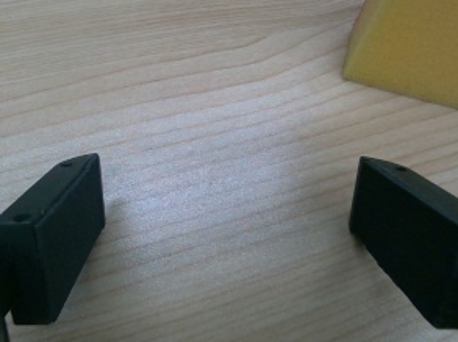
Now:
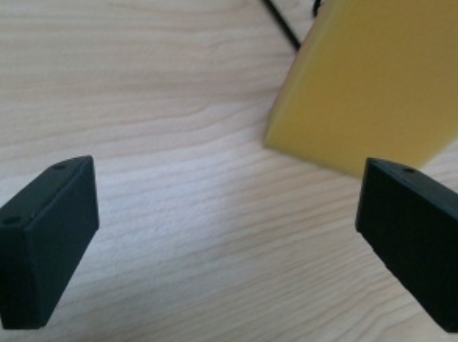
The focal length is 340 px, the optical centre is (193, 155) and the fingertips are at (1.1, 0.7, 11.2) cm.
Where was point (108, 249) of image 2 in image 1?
[152, 208]
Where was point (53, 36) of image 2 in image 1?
out of view
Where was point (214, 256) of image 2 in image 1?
[285, 217]
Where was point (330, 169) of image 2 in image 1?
[437, 104]
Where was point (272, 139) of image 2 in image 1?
[353, 74]
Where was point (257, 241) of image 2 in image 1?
[340, 196]
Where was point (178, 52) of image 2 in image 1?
out of view
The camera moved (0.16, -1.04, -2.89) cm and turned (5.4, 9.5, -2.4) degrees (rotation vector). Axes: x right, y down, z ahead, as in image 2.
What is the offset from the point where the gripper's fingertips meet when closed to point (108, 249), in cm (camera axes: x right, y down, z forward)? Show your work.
In image 1: (152, 208)
Lens distortion: small
With the camera's turn undone = (152, 208) rotated by (-5.4, -9.5, 2.4) degrees = (89, 241)
Shift in x = 89 - 108 = -19 px
Pixels from centre = 89 - 193 = -104 px
Depth = (focal length · move right - pixels from centre · move ahead) / shift = (340 · 0.16 - (-104) · (-2.89)) / (-19) = (54.4 - 300.56) / (-19) = -246.16 / (-19) = 13.0 cm
Right of the camera = (x - centre x) · depth / focal length = (108 - 193) · 13.0 / 340 = -3.2 cm
Down from the camera = (y - centre y) · depth / focal length = (249 - 155) · 13.0 / 340 = 3.6 cm
Offset = (right, down, depth) - fingertips = (-3.2, 3.6, 13.0) - (1.1, 0.7, 11.2) = (-4.3, 2.9, 1.8) cm
Between the fingers? no
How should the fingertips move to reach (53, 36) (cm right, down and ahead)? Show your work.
In image 1: out of view, so can't triangulate
Depth ≈ 19.0 cm
Right of the camera = (x - centre x) · depth / focal length = (53 - 193) · 19.0 / 340 = -7.8 cm
Down from the camera = (y - centre y) · depth / focal length = (36 - 155) · 19.0 / 340 = -6.7 cm
Offset = (right, down, depth) - fingertips = (-7.8, -6.7, 19.0) - (1.1, 0.7, 11.2) = (-8.9, -7.4, 7.8) cm
Between the fingers? no
